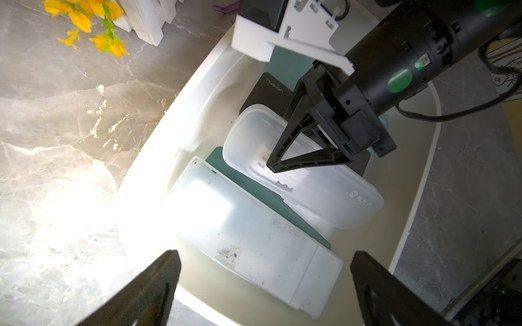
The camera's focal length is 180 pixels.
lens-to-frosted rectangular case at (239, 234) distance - 19 cm
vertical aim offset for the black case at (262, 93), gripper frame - up: 5 cm
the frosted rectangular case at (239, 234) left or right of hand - left
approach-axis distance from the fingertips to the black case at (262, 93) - 19 cm
